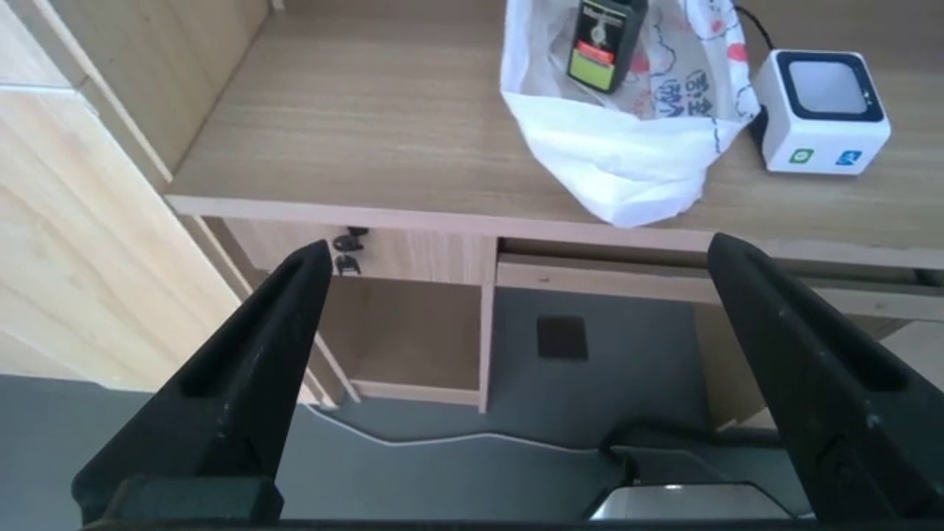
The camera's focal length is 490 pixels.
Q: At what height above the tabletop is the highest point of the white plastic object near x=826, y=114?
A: 7.0 cm
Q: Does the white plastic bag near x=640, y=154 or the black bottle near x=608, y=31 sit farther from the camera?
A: the black bottle
